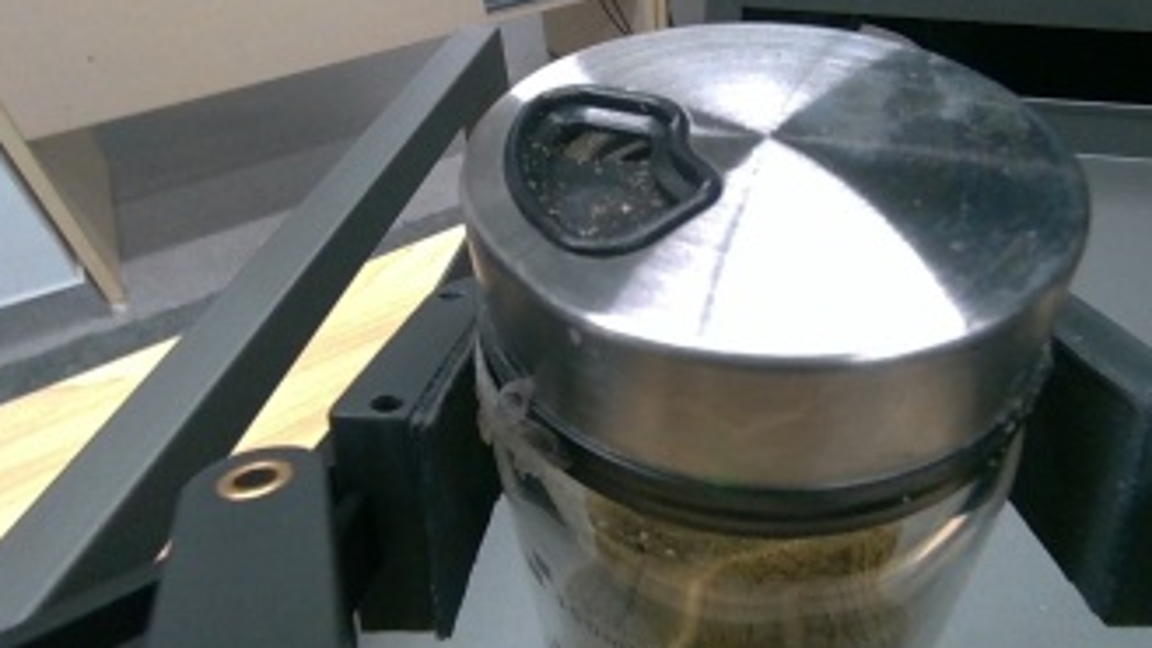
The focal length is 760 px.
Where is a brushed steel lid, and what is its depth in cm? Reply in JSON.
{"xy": [789, 345], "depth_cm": 5.3}
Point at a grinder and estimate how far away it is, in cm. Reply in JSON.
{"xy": [779, 208], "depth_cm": 6.5}
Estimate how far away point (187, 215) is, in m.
1.546
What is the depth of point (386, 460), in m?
0.069
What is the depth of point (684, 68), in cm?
8.2
